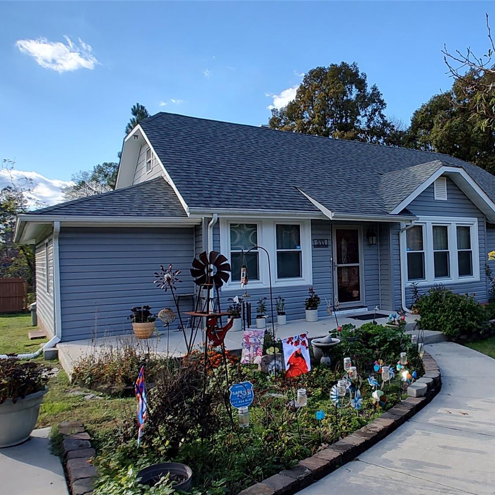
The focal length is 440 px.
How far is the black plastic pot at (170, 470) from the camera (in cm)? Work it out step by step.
Edges: (139, 471), (192, 480)
Actual size: about 36.2 cm
Size in pixels = sqrt((192 - 139)^2 + (480 - 471)^2) = 54 px
Distance = focal length * actual size / size in pixels = 440 * 36.2 / 54 = 295.0 cm
